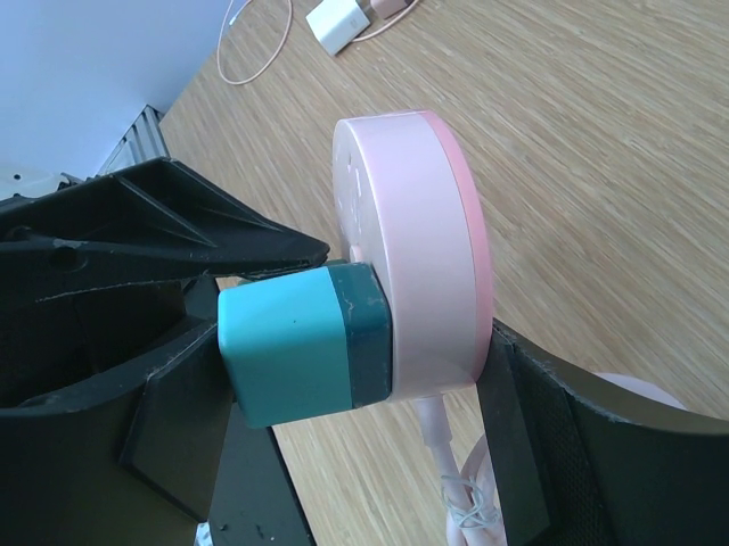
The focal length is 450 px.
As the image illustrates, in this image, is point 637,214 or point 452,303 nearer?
point 452,303

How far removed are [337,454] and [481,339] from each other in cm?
28.9

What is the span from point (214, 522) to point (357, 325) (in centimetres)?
40.6

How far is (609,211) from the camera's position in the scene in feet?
0.972

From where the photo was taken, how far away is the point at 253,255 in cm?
15.4

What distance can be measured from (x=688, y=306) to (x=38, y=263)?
1.027 feet

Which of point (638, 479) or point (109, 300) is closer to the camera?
point (638, 479)

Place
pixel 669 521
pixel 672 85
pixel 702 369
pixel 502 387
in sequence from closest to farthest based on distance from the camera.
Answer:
pixel 669 521 → pixel 502 387 → pixel 702 369 → pixel 672 85

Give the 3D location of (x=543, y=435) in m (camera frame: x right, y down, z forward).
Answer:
(0.038, 0.035, 0.094)

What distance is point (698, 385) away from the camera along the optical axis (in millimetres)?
246

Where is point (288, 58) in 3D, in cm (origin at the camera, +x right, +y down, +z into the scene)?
(-9.8, -27.1, 56.2)

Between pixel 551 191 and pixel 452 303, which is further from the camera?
pixel 551 191

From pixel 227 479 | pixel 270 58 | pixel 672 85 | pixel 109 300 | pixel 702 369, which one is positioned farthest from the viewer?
pixel 270 58

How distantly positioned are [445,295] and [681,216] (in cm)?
24.0

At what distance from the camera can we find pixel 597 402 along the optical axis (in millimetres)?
78

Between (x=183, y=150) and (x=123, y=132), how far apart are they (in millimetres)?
215

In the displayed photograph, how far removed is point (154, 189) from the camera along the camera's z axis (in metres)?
0.179

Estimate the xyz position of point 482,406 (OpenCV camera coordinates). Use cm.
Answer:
(3.7, 4.3, 14.2)

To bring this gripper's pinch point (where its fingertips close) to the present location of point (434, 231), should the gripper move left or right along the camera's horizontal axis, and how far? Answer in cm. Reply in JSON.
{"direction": "right", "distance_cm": 2.0}

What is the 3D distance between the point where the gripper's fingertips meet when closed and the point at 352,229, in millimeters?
33

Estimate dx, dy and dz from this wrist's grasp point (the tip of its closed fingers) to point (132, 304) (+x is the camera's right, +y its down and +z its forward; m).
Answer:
(-0.098, -0.004, 0.041)

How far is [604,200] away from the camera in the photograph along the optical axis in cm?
30.0

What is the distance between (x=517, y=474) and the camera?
4.30 inches

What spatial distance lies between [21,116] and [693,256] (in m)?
0.880

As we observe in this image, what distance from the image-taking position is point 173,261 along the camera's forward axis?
14.6 cm

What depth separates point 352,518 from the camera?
0.346m

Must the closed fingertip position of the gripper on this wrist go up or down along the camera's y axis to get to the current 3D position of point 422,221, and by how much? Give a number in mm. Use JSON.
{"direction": "up", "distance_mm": 31}
